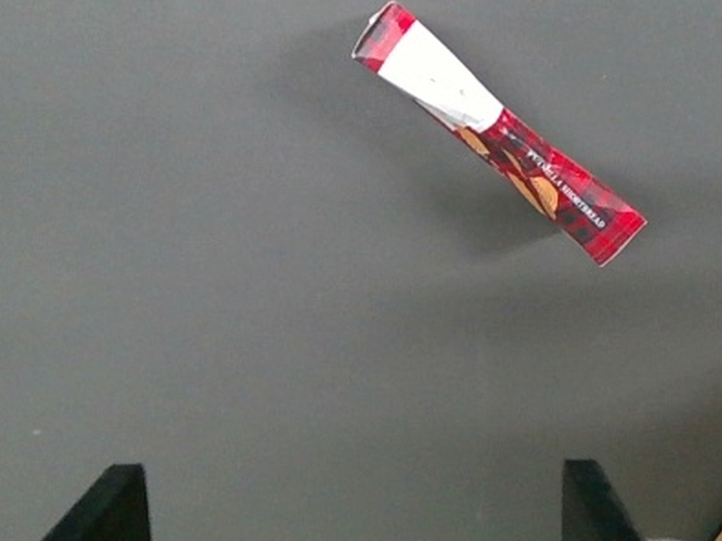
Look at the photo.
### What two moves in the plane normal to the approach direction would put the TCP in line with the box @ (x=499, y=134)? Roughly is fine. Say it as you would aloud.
Right seven centimetres / up seven centimetres

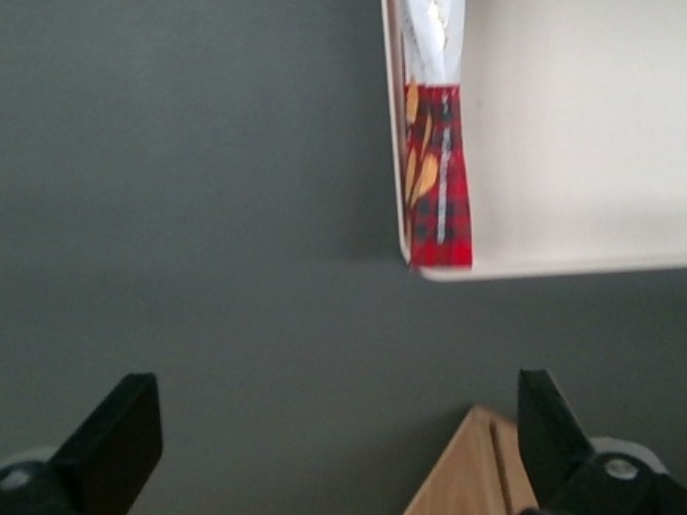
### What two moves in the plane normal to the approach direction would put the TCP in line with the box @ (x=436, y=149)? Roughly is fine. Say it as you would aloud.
Right five centimetres / up three centimetres

